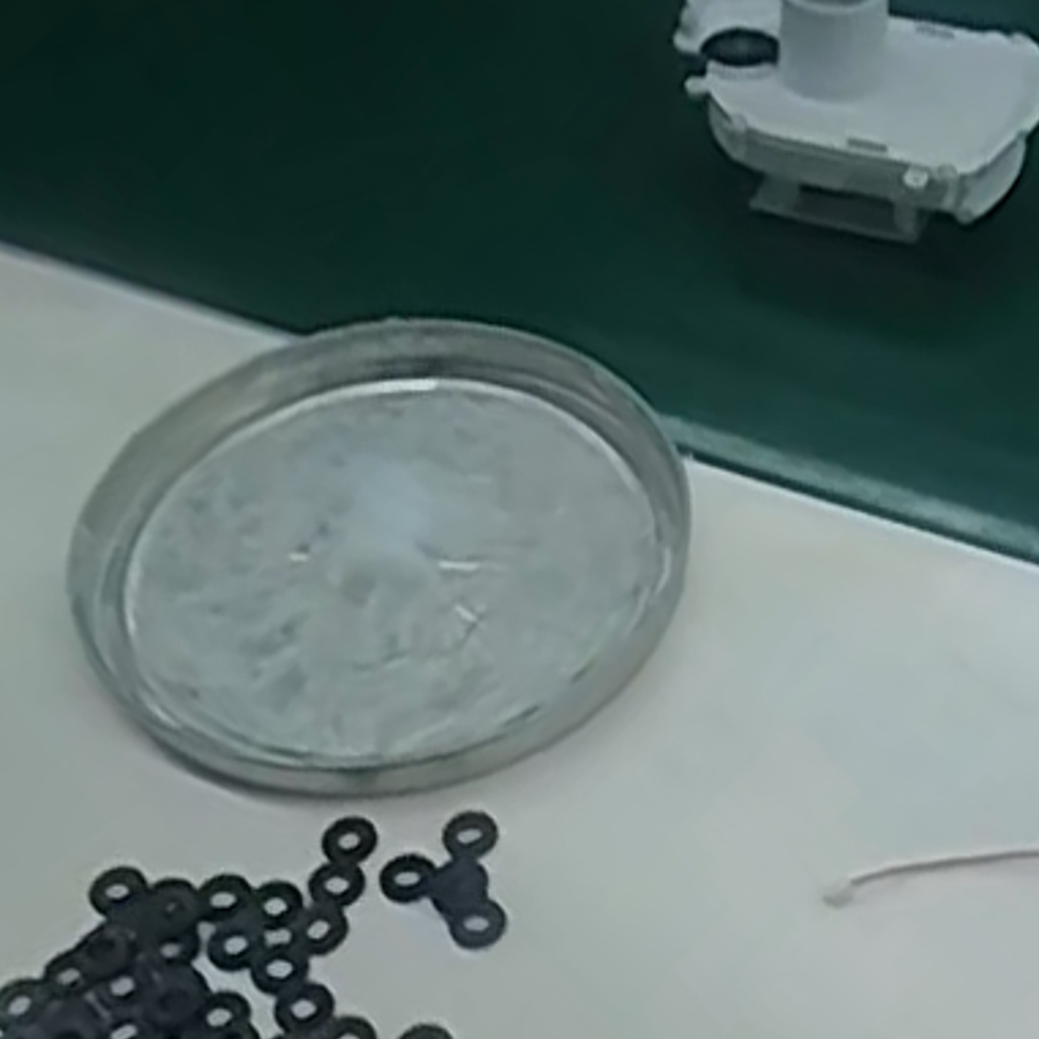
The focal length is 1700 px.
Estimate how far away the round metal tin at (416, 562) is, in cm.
37.4
